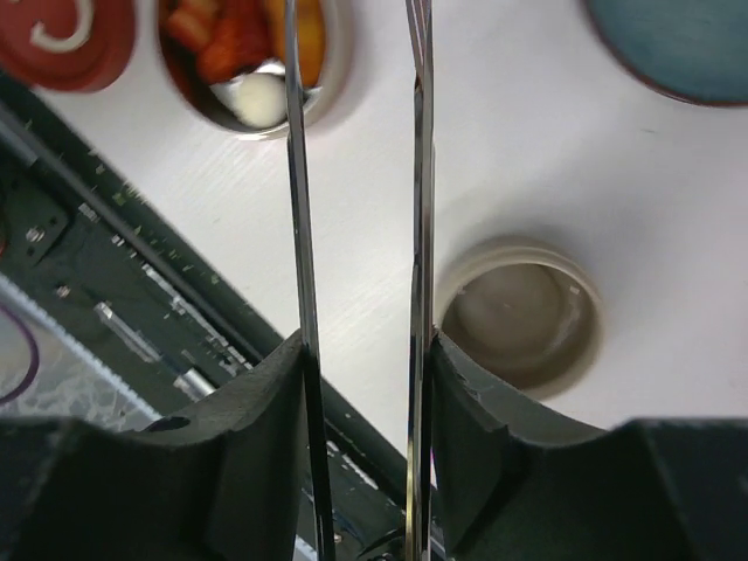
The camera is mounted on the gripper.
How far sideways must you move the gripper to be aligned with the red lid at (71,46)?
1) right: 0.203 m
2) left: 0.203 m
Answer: 2
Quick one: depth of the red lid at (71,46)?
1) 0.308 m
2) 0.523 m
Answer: 1
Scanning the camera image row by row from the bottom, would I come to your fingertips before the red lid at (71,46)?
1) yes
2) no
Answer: 1
